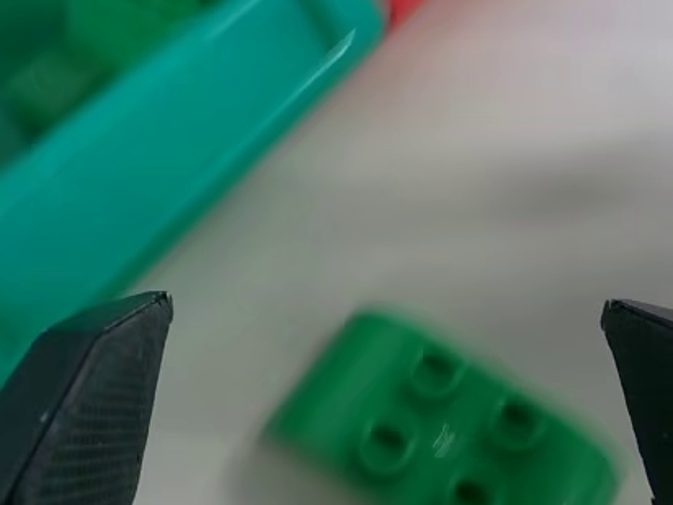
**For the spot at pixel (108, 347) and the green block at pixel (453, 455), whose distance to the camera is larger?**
The green block at pixel (453, 455), I'd say.

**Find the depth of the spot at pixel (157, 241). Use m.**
0.132 metres, roughly.

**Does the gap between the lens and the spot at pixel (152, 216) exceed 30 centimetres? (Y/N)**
N

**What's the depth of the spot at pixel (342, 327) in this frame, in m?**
Around 0.150 metres.

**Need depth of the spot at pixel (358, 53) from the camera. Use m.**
Maybe 0.159 metres.

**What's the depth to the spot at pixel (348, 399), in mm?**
About 134 millimetres from the camera.

